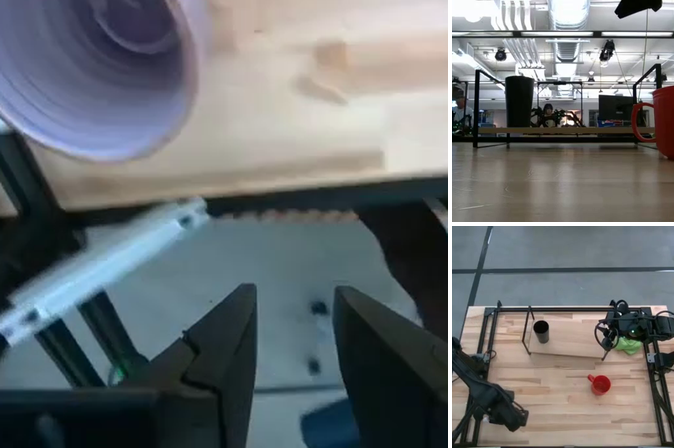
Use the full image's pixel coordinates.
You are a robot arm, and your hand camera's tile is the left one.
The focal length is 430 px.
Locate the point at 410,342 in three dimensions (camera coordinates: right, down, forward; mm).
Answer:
(32, 20, 70)

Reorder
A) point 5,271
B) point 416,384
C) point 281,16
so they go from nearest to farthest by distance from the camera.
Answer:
point 416,384, point 281,16, point 5,271

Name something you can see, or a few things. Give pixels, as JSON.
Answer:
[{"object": "pale purple cup", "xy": [84, 67]}]

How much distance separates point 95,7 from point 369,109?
179mm

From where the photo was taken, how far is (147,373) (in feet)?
0.208

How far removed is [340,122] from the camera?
0.935ft

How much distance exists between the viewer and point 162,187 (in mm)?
317

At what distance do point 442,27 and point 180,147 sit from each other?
7.15 inches

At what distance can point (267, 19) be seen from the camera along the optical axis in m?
0.245

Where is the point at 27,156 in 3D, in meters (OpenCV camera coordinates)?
(-0.133, -0.046, 0.301)

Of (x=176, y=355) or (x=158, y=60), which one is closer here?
(x=176, y=355)

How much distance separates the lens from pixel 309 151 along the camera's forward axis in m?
0.299

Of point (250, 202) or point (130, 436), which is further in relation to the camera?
point (250, 202)

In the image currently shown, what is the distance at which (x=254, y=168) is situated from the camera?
1.010ft

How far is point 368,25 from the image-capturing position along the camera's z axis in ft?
0.806

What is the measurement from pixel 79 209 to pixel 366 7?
0.784 ft

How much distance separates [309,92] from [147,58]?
0.103m

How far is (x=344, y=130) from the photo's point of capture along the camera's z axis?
289 millimetres
